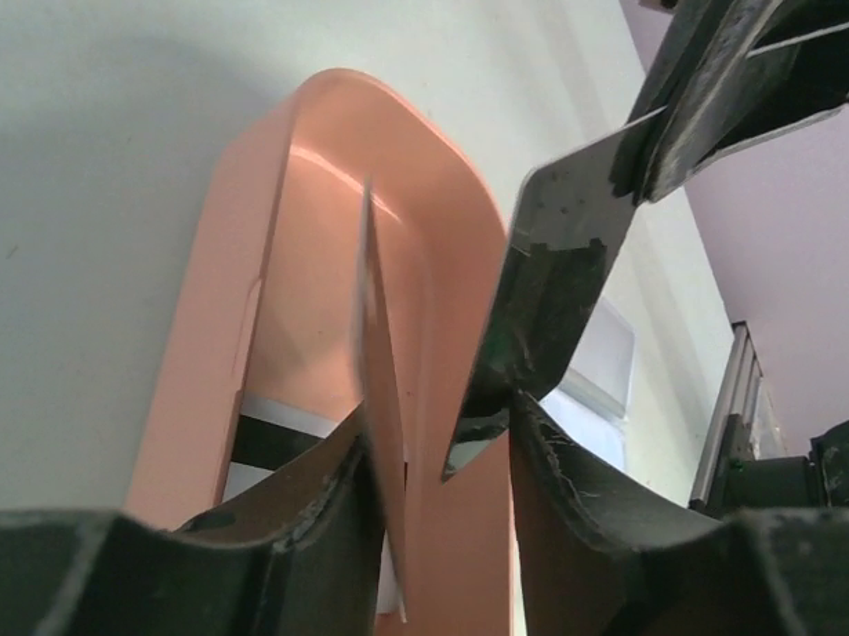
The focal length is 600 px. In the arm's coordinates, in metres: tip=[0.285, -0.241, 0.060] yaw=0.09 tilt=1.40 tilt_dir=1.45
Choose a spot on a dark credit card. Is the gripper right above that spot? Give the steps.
Dark credit card: at (558, 276)
Going straight down, the gripper lands at: (449, 404)
Offset right in the picture: about -0.018 m (as if seen from straight overhead; perspective puts the point's pixel right of the landing spot)
Offset up in the picture: about 0.014 m
Picture right, in the arm's axes = (cos(yaw), sin(yaw)) = (cos(0.09), sin(0.09)) = (0.996, 0.090)
Picture up, in the arm's axes = (-sin(yaw), cos(yaw)) = (-0.090, 0.996)
Move = offset right * picture right + offset up * picture up = -0.018 * (0.996, 0.090) + 0.014 * (-0.090, 0.996) = (-0.019, 0.012) m
New position = tip + move = (0.285, -0.241) + (-0.019, 0.012) = (0.266, -0.229) m
Distance to move = sqrt((-0.019)^2 + 0.012^2) = 0.022 m
Lined up (within 0.02 m)? 0.022 >= 0.02, so no
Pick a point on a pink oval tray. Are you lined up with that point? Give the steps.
Pink oval tray: at (323, 138)
Going straight down, the gripper lands at: (449, 404)
Offset right in the picture: about -0.020 m
Offset up in the picture: about 0.094 m
Picture right, in the arm's axes = (cos(yaw), sin(yaw)) = (cos(0.09), sin(0.09)) = (0.996, 0.090)
Picture up, in the arm's axes = (-sin(yaw), cos(yaw)) = (-0.090, 0.996)
Move = offset right * picture right + offset up * picture up = -0.020 * (0.996, 0.090) + 0.094 * (-0.090, 0.996) = (-0.028, 0.092) m
New position = tip + move = (0.285, -0.241) + (-0.028, 0.092) = (0.257, -0.149) m
Distance to move = sqrt((-0.028)^2 + 0.092^2) = 0.096 m
Lined up (within 0.02 m)? 0.096 >= 0.02, so no
